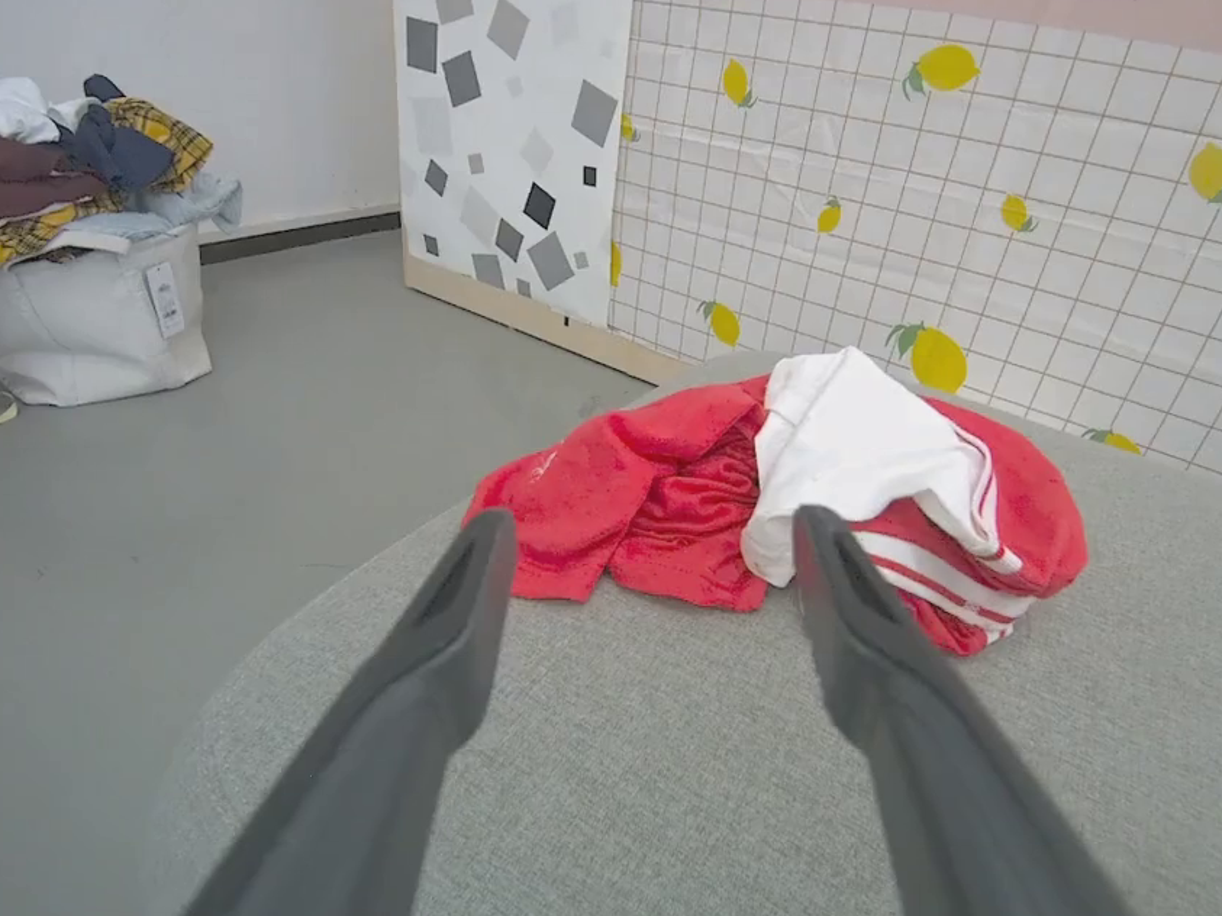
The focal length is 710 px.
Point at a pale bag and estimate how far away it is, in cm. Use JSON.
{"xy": [80, 325], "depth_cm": 101.4}
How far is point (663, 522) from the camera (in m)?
0.323
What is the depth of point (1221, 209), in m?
0.752
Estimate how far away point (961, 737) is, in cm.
6.9
